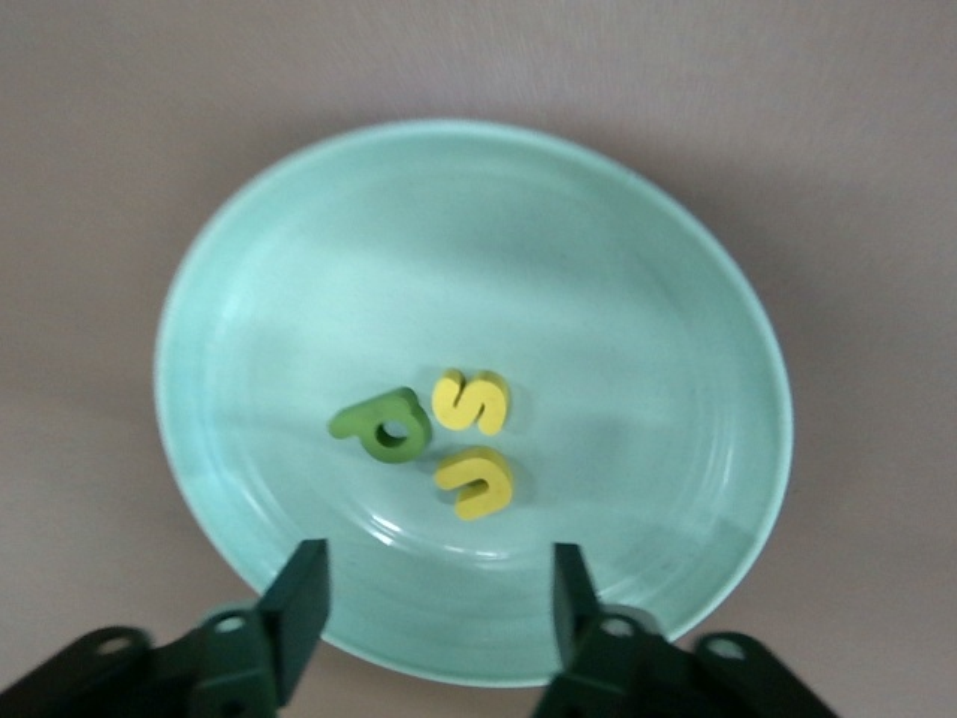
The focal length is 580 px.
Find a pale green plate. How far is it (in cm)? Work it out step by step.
Location: (598, 269)
Edge pixels: (186, 499), (757, 302)
Apparent size = √((757 − 186)² + (499 − 302)²) = 604 px
Real size ≈ 19.6 cm
Depth = focal length × real size ÷ apparent size = 580 × 19.6 ÷ 604 = 18.8 cm
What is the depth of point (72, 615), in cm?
27.6
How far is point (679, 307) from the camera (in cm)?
16.9
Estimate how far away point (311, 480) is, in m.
0.217
